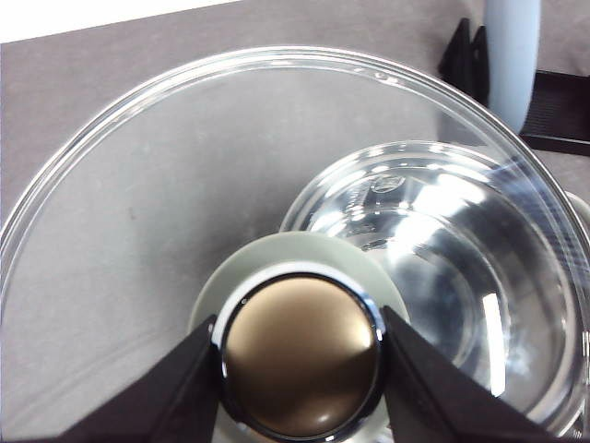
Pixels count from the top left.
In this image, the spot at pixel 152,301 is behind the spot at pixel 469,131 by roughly 24.2 cm.
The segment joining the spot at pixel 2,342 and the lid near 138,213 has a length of 17.5 cm.
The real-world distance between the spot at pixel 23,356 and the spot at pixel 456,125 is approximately 42.9 cm.
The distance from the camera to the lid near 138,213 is 46.2 cm.
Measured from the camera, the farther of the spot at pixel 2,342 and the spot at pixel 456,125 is the spot at pixel 2,342.
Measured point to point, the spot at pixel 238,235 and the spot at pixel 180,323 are 10.9 cm apart.
